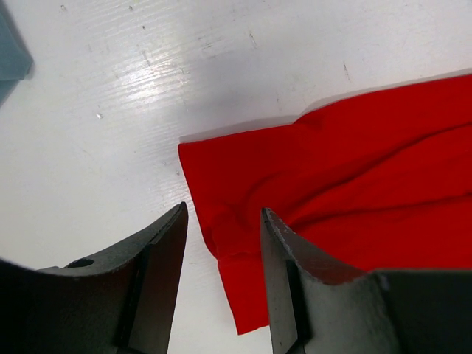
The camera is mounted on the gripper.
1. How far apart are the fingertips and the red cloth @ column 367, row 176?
188 mm
